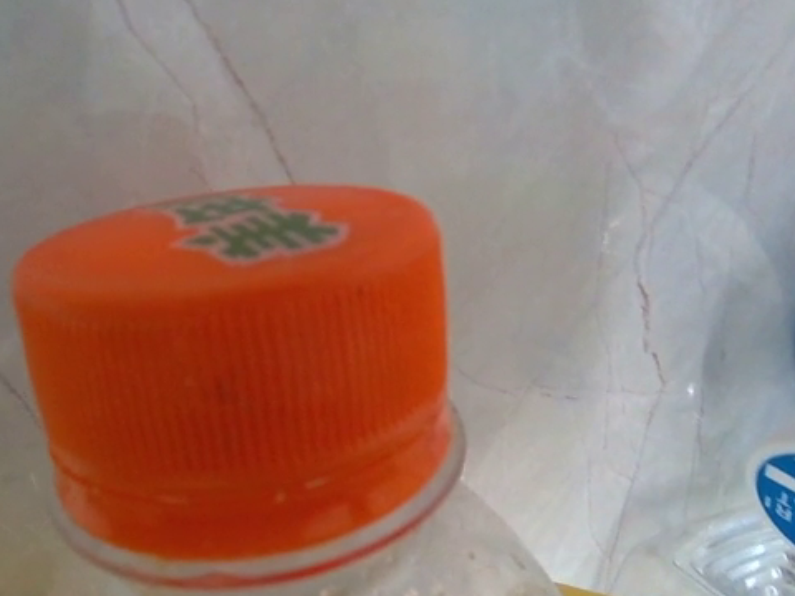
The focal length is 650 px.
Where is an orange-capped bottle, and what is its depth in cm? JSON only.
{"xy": [287, 586], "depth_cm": 6.1}
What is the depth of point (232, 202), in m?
0.07
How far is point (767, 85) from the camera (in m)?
0.10
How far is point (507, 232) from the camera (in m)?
0.09
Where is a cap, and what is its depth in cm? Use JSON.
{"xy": [236, 350], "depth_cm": 5.5}
